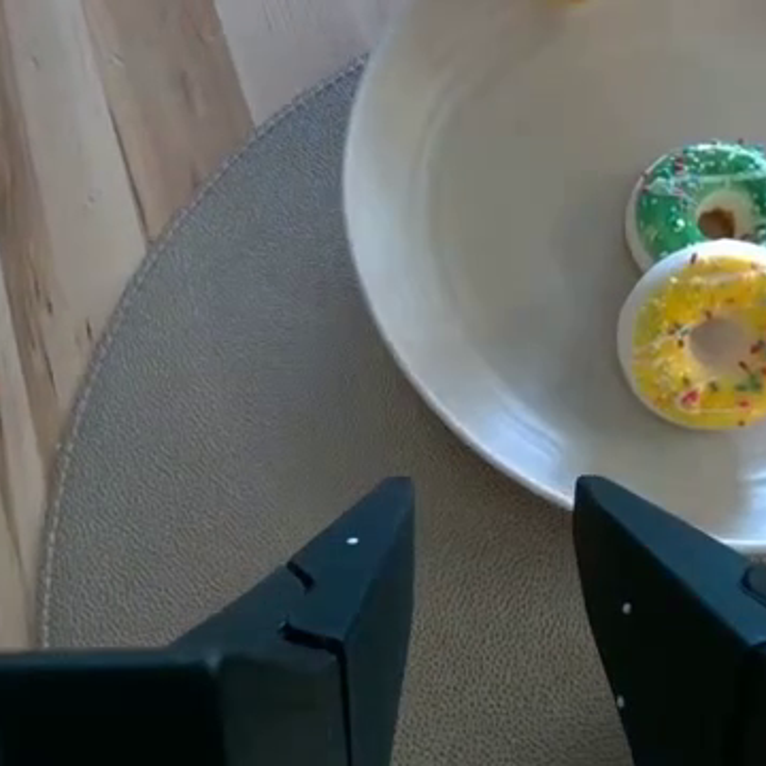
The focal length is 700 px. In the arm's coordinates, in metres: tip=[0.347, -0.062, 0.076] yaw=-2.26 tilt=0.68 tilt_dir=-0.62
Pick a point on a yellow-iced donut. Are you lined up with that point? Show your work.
Yellow-iced donut: at (718, 328)
Where the gripper would land if it went straight down: (487, 548)
Error right in the picture ≈ 0.056 m
Error up in the picture ≈ 0.049 m
Picture right, in the arm's axes = (cos(yaw), sin(yaw)) = (cos(-2.26), sin(-2.26)) = (-0.636, -0.772)
Picture up, in the arm's axes = (-sin(yaw), cos(yaw)) = (0.772, -0.636)
Move = error right * picture right + error up * picture up = 0.056 * (-0.636, -0.772) + 0.049 * (0.772, -0.636) = (0.002, -0.074) m
Target = tip + move = (0.347, -0.062) + (0.002, -0.074) = (0.349, -0.136) m
Length of the move = sqrt(0.002^2 + (-0.074)^2) = 0.074 m
Lined up (within 0.02 m)? 0.074 >= 0.02, so no
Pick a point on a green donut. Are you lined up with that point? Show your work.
Green donut: at (713, 192)
Where the gripper would land if it went straight down: (487, 548)
Error right in the picture ≈ 0.063 m
Error up in the picture ≈ 0.093 m
Picture right, in the arm's axes = (cos(yaw), sin(yaw)) = (cos(-2.26), sin(-2.26)) = (-0.636, -0.772)
Picture up, in the arm's axes = (-sin(yaw), cos(yaw)) = (0.772, -0.636)
Move = error right * picture right + error up * picture up = 0.063 * (-0.636, -0.772) + 0.093 * (0.772, -0.636) = (0.032, -0.108) m
Target = tip + move = (0.347, -0.062) + (0.032, -0.108) = (0.379, -0.170) m
Length of the move = sqrt(0.032^2 + (-0.108)^2) = 0.113 m
Lined up (within 0.02 m)? 0.113 >= 0.02, so no
